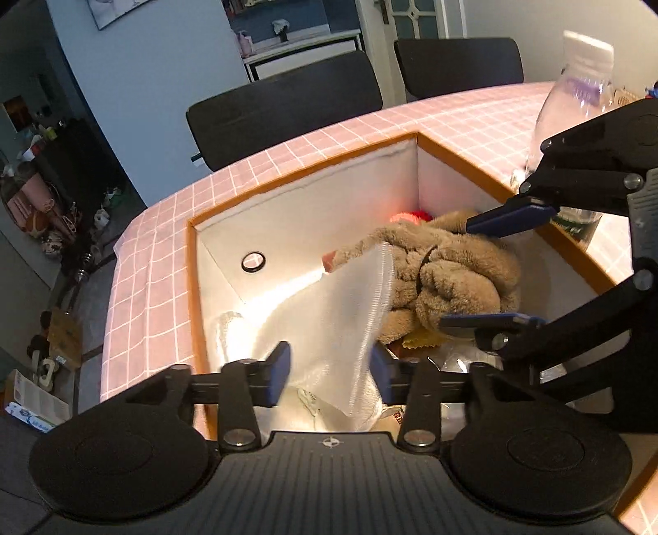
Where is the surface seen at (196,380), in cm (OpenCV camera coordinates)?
(-4.6, 3.6, 9.0)

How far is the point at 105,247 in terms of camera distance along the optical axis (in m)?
1.871

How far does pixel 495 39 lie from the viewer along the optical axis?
57.5 cm

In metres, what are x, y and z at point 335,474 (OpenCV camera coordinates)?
(0.000, 0.036, 0.047)

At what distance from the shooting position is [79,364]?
1.175 metres

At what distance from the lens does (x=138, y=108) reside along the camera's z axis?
1230 mm

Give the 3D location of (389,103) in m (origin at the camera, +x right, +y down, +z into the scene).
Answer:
(0.358, -1.113, 1.778)

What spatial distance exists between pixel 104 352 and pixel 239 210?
0.902 ft

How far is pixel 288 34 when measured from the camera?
1.660 meters

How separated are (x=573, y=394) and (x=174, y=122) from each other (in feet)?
6.061

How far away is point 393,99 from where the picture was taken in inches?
69.65

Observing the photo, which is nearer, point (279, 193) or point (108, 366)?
point (279, 193)

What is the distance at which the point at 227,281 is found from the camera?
275 millimetres

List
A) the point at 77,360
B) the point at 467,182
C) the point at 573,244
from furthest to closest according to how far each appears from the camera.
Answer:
the point at 77,360, the point at 467,182, the point at 573,244

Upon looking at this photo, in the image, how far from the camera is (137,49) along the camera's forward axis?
99.5 centimetres

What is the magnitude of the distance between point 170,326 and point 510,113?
2.254 ft

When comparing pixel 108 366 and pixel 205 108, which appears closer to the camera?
pixel 108 366

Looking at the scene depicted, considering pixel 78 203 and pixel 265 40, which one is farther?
pixel 78 203

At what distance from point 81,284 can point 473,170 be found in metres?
2.399

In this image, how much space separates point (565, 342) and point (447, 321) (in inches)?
2.70

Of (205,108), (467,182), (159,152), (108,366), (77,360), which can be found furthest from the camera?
(159,152)

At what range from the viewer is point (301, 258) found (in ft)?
0.960

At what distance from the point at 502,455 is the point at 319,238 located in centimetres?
25.3
